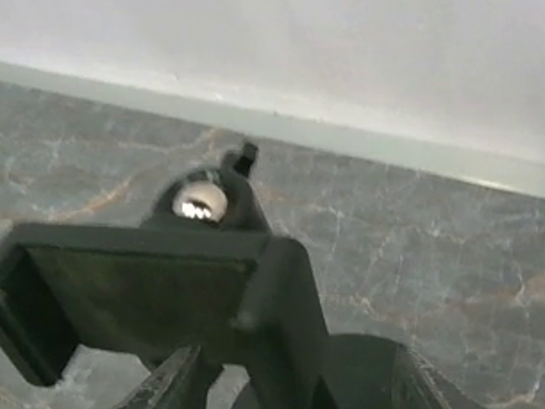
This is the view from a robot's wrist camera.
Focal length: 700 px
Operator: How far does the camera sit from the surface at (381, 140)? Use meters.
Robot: 0.418 meters.
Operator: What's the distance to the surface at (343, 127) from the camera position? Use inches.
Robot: Close to 17.3 inches.
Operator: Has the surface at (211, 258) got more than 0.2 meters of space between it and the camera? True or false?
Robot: false
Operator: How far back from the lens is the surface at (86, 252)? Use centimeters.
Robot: I'd estimate 14.9 centimeters.
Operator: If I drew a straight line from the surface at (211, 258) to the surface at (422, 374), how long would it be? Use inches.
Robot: Straight line: 1.8 inches.
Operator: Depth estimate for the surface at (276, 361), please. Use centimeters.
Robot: About 13.5 centimeters from the camera.
